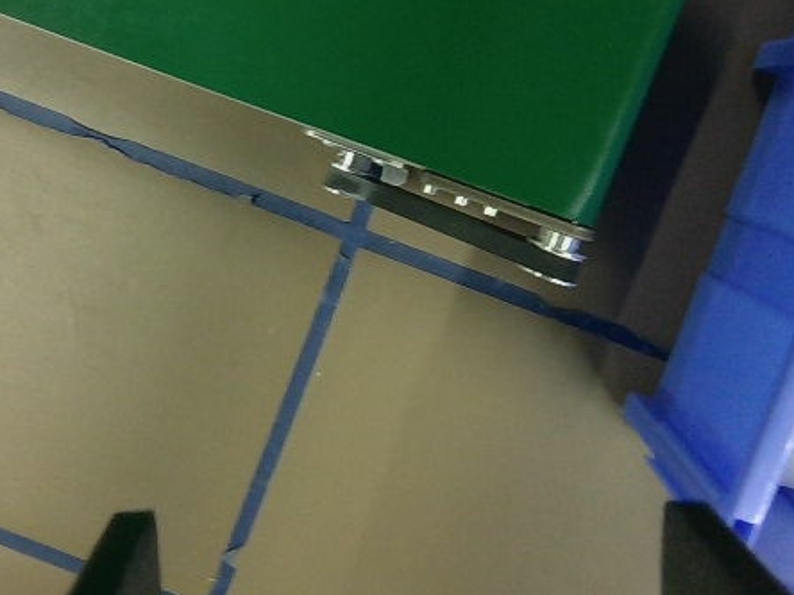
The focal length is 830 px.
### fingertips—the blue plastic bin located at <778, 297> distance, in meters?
I estimate 0.245 meters.

